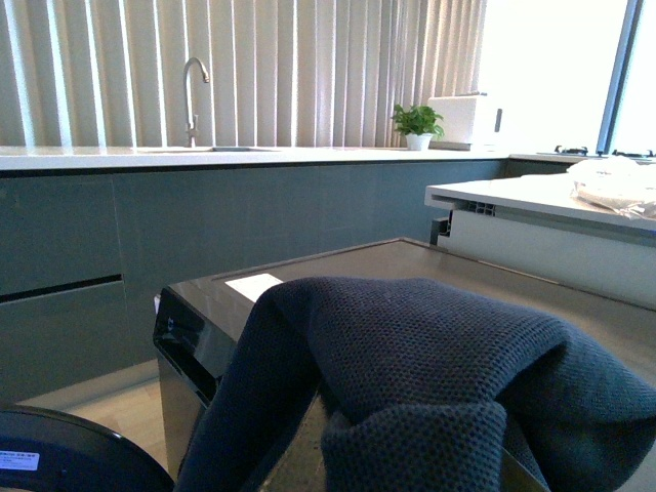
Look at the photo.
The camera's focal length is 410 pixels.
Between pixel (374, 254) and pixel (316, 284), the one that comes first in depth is pixel (316, 284).
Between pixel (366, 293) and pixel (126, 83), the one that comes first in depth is pixel (366, 293).
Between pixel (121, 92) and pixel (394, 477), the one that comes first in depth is pixel (394, 477).
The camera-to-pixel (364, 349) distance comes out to 7.1 cm.
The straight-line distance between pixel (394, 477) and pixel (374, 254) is 71.1 cm.
